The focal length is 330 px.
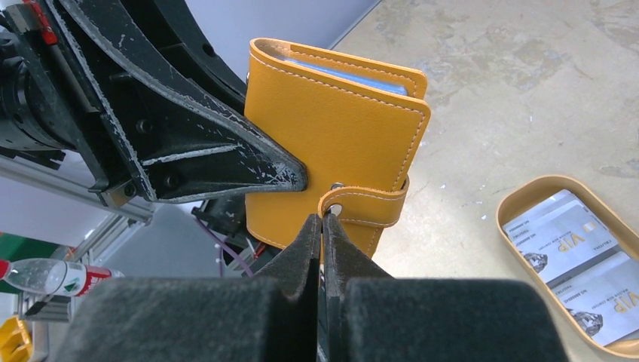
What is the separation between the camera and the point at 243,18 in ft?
2.121

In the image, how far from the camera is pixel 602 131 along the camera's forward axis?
0.406 metres

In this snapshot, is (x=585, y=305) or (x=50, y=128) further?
(x=585, y=305)

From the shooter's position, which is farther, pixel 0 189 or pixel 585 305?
pixel 0 189

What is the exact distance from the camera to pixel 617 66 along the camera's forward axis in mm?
427

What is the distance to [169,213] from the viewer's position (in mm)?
759

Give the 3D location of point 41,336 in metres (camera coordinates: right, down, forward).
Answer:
(-0.907, 0.479, 1.032)

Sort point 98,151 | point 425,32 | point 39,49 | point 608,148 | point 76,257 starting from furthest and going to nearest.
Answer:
1. point 76,257
2. point 425,32
3. point 608,148
4. point 98,151
5. point 39,49

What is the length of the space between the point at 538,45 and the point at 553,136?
0.160 m

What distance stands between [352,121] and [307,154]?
2.7cm

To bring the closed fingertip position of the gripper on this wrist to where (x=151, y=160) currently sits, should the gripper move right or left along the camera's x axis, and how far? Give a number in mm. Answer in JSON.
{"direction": "left", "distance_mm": 80}

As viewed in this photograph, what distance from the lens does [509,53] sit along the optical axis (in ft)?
1.665

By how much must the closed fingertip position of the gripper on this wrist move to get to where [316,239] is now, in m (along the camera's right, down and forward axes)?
(-0.002, 0.003, -0.040)

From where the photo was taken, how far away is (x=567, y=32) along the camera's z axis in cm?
47.6

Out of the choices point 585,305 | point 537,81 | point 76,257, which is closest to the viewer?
point 585,305

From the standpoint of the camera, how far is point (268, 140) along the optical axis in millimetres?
143

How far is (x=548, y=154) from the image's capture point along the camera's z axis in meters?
0.426

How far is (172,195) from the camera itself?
16.4cm

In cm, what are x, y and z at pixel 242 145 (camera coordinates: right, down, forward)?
(-3.7, -1.9, 14.7)

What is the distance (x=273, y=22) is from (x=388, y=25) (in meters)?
0.237

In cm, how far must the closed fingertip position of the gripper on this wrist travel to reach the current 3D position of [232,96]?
7.2

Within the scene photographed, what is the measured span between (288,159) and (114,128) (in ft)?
0.260

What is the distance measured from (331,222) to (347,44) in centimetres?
65.6

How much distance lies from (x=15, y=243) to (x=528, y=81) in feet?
4.634

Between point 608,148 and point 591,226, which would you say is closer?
point 591,226

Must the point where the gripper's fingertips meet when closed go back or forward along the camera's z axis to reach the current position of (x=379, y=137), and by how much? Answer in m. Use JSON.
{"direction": "back", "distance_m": 0.021}

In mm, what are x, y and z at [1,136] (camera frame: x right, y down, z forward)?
(-191, -30, 191)
